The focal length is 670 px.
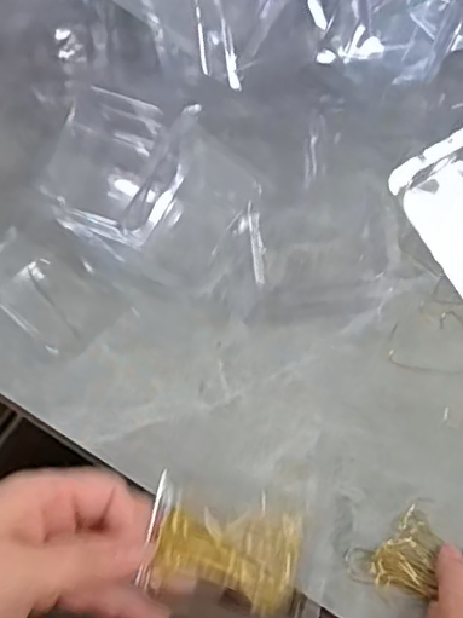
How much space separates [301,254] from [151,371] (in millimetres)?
118

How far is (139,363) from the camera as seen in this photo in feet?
1.332

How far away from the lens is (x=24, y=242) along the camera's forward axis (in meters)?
0.449

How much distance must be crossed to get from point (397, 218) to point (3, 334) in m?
0.253

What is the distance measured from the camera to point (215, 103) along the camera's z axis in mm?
488

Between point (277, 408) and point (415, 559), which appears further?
point (277, 408)

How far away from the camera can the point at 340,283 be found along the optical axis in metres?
0.416

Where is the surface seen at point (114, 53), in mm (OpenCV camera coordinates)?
(-74, -165, 471)

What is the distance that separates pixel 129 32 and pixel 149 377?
9.17 inches

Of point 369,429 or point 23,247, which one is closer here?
point 369,429

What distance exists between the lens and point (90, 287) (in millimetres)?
435

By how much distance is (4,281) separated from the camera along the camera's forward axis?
0.441 metres

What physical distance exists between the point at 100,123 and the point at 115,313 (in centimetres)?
12.8

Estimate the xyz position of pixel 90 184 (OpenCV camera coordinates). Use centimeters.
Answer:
(-8.9, -7.8, 45.5)

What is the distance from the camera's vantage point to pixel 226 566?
1.041 feet

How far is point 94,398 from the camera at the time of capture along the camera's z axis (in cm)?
39.6

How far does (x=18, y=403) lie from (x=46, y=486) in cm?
10.7

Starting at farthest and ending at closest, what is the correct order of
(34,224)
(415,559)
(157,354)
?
(34,224), (157,354), (415,559)

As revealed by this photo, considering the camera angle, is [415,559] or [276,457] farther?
[276,457]

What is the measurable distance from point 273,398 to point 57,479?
131 mm

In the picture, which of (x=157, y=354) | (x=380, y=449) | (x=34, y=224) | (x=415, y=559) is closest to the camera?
(x=415, y=559)

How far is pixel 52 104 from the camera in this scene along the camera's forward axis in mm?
477

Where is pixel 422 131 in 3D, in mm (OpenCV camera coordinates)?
(132, -121, 460)
